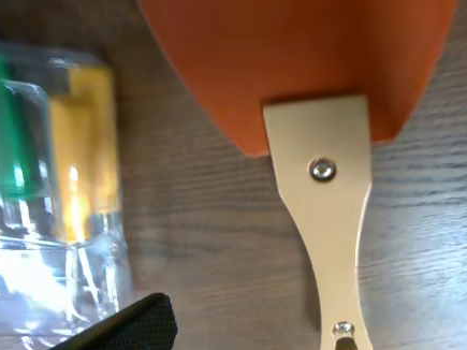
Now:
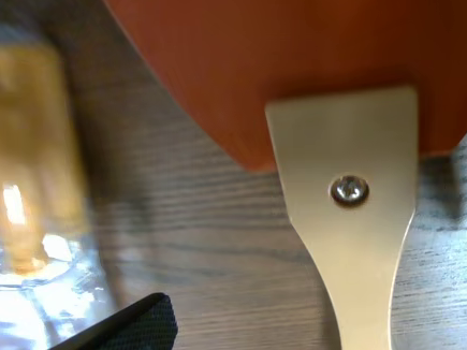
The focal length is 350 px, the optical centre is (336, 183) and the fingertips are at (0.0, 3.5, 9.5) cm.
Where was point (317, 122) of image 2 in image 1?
[299, 119]
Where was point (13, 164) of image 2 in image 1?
[78, 152]
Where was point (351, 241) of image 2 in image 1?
[324, 209]
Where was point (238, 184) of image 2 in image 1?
[238, 171]
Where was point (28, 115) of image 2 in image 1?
[90, 114]
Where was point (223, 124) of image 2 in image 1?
[232, 120]
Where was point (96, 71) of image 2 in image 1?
[136, 85]
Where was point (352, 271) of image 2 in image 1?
[326, 234]
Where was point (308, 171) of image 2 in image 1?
[293, 154]
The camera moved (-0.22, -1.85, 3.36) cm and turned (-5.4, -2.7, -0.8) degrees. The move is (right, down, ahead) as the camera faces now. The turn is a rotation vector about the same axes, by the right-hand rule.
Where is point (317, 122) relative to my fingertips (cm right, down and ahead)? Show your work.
In image 1: (299, 119)
Lens distortion: small
With the camera's turn undone = (299, 119) rotated by (5.4, 2.7, 0.8) degrees = (316, 84)
Parallax in y = 84 - 122 = -38 px
Pixels from centre = 84 - 183 = -99 px
Depth = (focal length * move down - pixels from centre * move ahead) / parallax = (350 * (-1.85) - (-99) * 3.36) / (-38) = (-647.5 - (-332.64)) / (-38) = -314.86 / (-38) = 8.3 cm
Right of the camera = (x - centre x) * depth / focal length = (317 - 336) * 8.3 / 350 = -0.5 cm
Down from the camera = (y - centre y) * depth / focal length = (122 - 183) * 8.3 / 350 = -1.4 cm
Offset = (right, down, depth) - fingertips = (-0.5, -1.4, 8.3) - (0.0, 3.5, 9.5) = (-0.5, -4.9, -1.2) cm
Is that point where the fingertips would close? no
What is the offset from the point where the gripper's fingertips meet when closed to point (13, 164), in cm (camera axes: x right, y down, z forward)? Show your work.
In image 1: (78, 152)
Lens distortion: small
With the camera's turn undone = (78, 152) rotated by (5.4, 2.7, 0.8) degrees = (100, 117)
Parallax in x = 100 - 13 = 87 px
Pixels from centre = 100 - 336 = -236 px
Depth = (focal length * move right - pixels from centre * move ahead) / parallax = (350 * (-0.22) - (-236) * 3.36) / 87 = (-77 - (-792.96)) / 87 = 715.96 / 87 = 8.2 cm
Right of the camera = (x - centre x) * depth / focal length = (13 - 336) * 8.2 / 350 = -7.6 cm
Down from the camera = (y - centre y) * depth / focal length = (164 - 183) * 8.2 / 350 = -0.4 cm
Offset = (right, down, depth) - fingertips = (-7.6, -0.4, 8.2) - (0.0, 3.5, 9.5) = (-7.6, -3.9, -1.3) cm
Is that point where the fingertips would close? no
